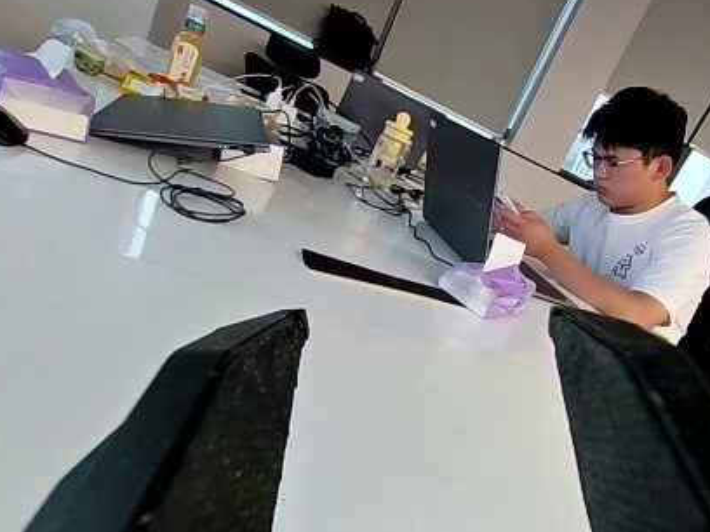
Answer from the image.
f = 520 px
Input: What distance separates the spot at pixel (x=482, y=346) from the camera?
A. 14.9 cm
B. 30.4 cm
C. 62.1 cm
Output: C. 62.1 cm
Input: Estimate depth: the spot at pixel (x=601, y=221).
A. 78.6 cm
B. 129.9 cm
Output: B. 129.9 cm
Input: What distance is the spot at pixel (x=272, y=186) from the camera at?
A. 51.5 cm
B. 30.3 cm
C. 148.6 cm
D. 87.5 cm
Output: D. 87.5 cm
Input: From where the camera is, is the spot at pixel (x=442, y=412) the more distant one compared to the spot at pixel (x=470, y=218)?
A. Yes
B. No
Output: B. No
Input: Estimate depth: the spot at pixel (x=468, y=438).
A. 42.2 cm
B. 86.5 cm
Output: A. 42.2 cm
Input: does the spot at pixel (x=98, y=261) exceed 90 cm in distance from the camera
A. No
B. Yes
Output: A. No
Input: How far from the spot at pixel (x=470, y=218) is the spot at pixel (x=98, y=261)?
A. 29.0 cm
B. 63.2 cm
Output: B. 63.2 cm
